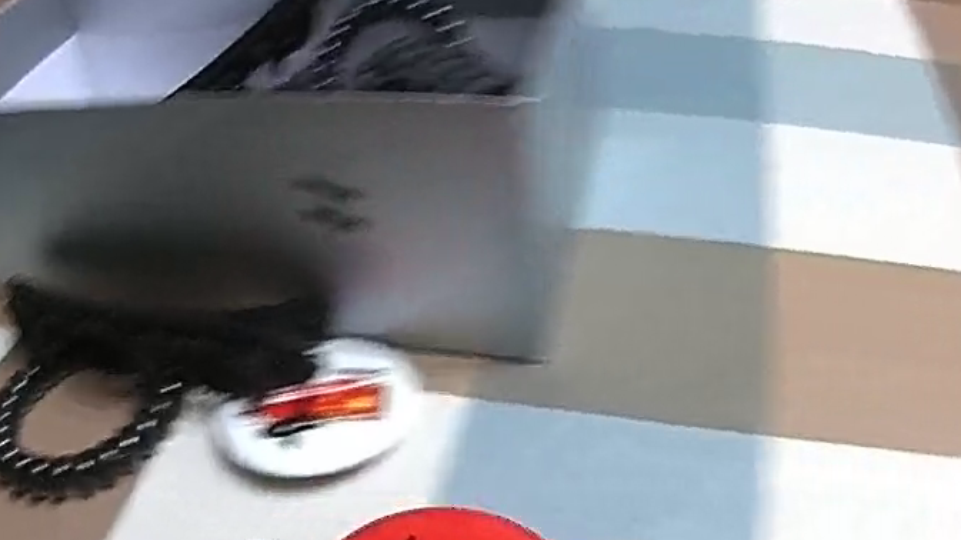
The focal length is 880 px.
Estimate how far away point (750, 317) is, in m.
0.196
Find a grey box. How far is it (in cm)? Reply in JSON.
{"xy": [50, 152], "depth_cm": 18.4}
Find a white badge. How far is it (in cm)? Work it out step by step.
Pixel: (351, 410)
Edge pixels: (238, 467), (408, 364)
Apparent span = sqrt((408 - 238)**2 + (467 - 364)**2) = 199 px
Actual span ~ 4.3 cm
Depth = focal length * actual span / apparent span = 880 * 4.3 / 199 = 19.0 cm
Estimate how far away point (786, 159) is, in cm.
24.0
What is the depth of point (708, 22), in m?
0.309
